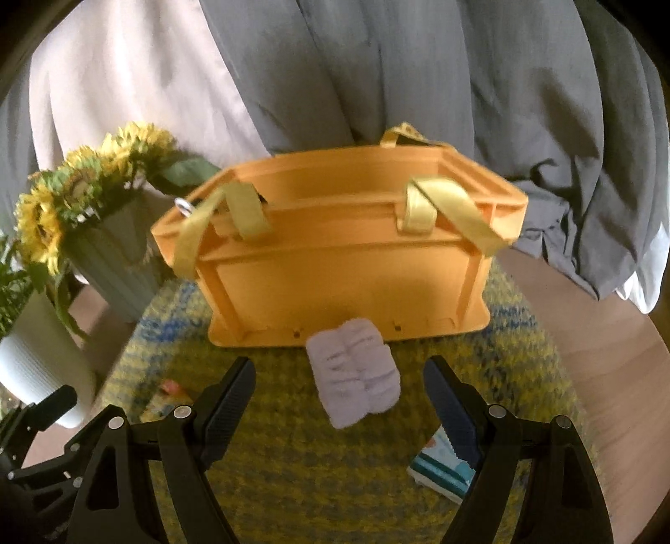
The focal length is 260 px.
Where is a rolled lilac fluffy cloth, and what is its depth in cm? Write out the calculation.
Position in the image: (354, 373)
Edge pixels: (316, 386), (392, 356)
Size in the image = √((392 - 316)² + (386 - 356)²) = 82 px
True size ≈ 5.6 cm
Distance from the camera = focal length × true size / size in the image = 260 × 5.6 / 82 = 17.8 cm
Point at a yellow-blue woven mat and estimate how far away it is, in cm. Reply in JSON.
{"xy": [293, 460], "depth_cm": 15.8}
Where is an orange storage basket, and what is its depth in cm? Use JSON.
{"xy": [344, 268], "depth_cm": 19.0}
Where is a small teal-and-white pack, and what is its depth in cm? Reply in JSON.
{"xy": [442, 469], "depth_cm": 12.0}
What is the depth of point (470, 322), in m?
0.221
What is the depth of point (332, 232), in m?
0.162
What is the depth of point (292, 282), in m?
0.200
